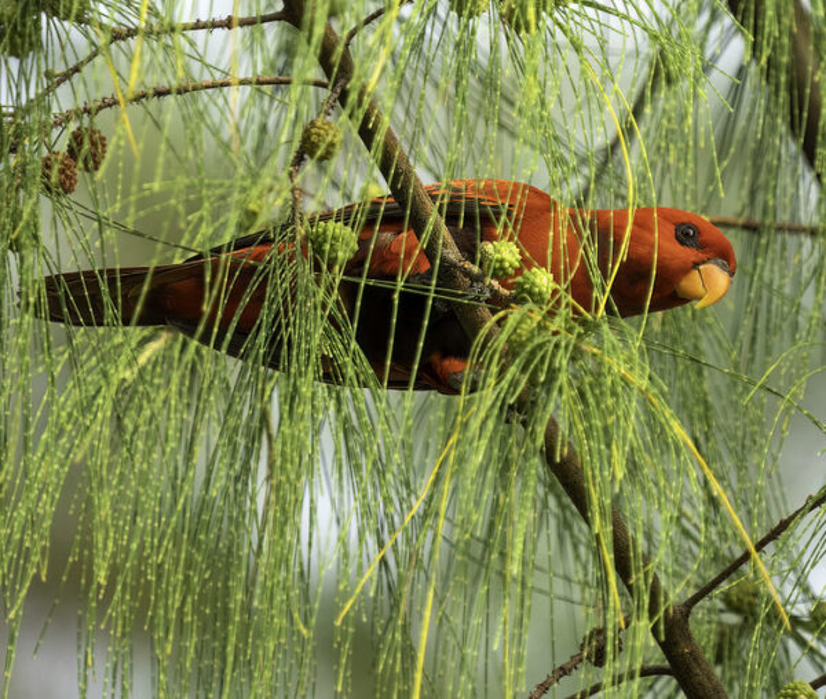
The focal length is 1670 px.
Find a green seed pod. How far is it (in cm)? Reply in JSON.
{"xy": [333, 242], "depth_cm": 67.5}
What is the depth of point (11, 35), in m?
0.64
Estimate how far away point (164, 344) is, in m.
0.83
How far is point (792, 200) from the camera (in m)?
0.92
